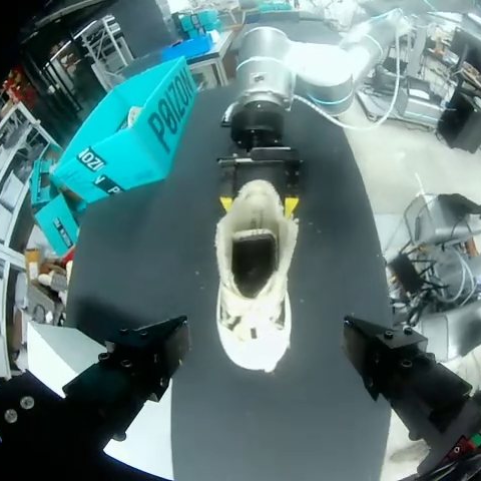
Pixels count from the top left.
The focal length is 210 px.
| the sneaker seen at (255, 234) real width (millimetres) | 71 |
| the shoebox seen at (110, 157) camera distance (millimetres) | 307 |
